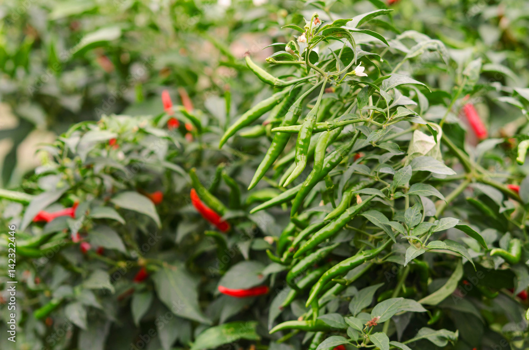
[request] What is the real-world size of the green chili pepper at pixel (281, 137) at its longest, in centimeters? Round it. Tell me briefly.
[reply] Best guess, 9 centimetres.
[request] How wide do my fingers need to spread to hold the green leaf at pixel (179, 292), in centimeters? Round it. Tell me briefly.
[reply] Just about 4 centimetres.
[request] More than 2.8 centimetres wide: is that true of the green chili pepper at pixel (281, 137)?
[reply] nope
